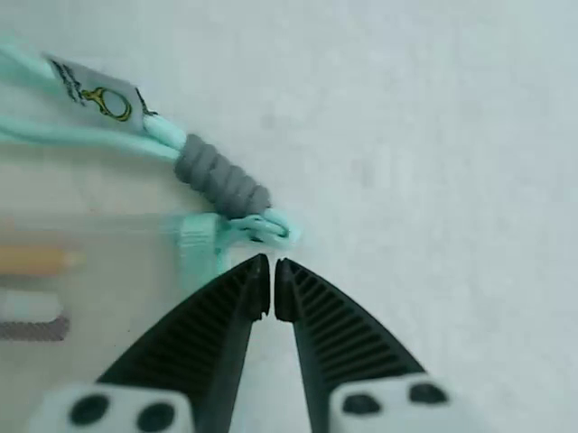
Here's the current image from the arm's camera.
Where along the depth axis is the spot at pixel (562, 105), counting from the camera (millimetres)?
173 mm

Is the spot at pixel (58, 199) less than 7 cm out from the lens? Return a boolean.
false

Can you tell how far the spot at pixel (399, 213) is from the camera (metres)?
0.177 m

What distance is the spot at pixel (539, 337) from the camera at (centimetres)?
18.9 cm

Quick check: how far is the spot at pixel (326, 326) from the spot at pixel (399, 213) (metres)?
0.089 m

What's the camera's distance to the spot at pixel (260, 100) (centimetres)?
16.4 cm

